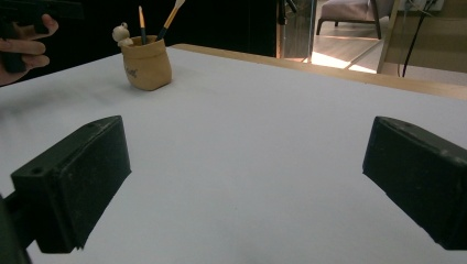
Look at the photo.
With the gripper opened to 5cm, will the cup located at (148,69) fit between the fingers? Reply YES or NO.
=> NO.
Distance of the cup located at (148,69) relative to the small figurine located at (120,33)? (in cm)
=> 7.2
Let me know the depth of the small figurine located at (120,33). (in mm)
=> 386
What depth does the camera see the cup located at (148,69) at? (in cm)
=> 39.2
